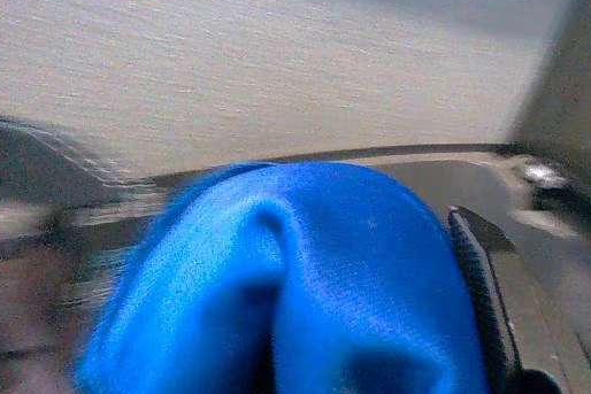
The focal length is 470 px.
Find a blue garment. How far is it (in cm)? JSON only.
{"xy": [337, 294], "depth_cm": 6.2}
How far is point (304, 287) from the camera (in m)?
0.063
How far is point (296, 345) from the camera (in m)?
0.062
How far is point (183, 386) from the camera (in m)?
0.064
